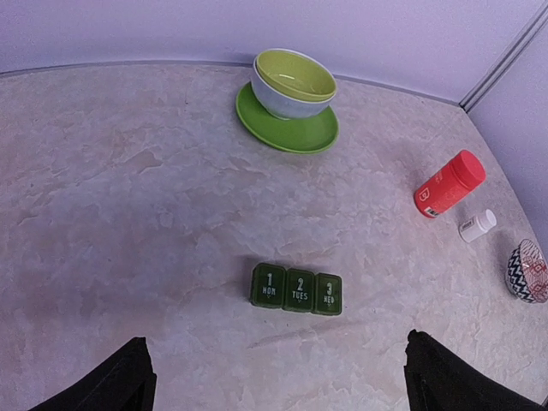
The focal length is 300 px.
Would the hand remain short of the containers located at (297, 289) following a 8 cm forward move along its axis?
yes
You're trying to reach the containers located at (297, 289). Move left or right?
right
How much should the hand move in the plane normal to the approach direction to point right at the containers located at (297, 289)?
2.0 cm right; 10.2 cm down
